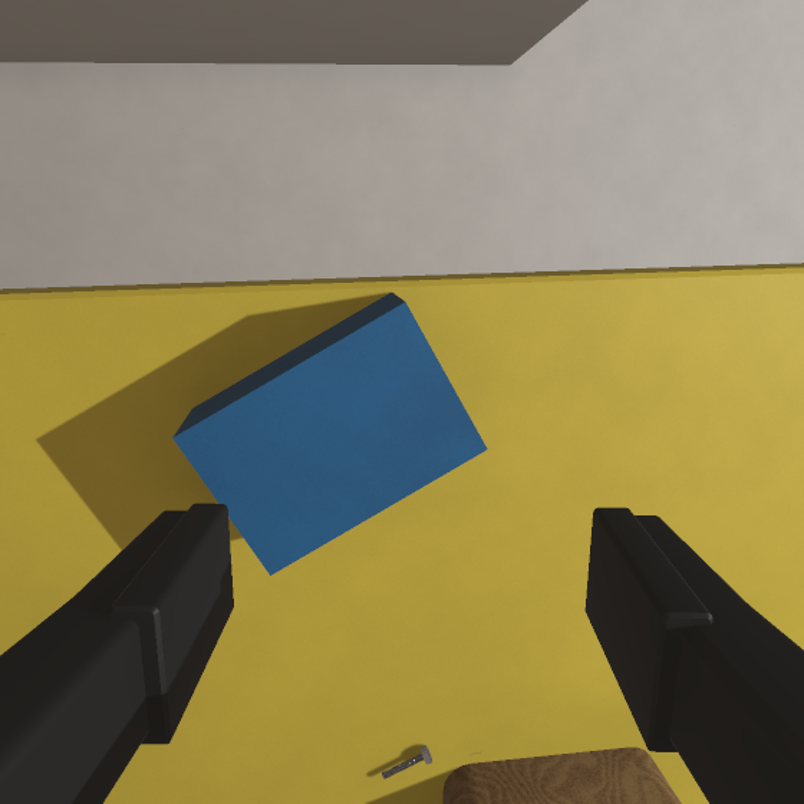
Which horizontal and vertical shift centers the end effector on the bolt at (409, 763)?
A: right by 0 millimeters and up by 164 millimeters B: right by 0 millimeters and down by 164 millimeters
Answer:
B: right by 0 millimeters and down by 164 millimeters
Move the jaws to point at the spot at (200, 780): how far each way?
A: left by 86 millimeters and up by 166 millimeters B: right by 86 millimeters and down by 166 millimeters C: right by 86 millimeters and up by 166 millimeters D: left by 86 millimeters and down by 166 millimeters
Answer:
D: left by 86 millimeters and down by 166 millimeters
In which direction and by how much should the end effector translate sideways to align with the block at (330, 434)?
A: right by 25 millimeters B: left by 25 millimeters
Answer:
B: left by 25 millimeters
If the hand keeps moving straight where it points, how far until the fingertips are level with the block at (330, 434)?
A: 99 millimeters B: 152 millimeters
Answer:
A: 99 millimeters
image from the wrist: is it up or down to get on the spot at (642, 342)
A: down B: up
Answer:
B: up
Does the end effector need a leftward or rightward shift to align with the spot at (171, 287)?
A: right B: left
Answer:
B: left
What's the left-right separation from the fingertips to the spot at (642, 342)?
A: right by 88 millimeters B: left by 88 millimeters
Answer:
A: right by 88 millimeters
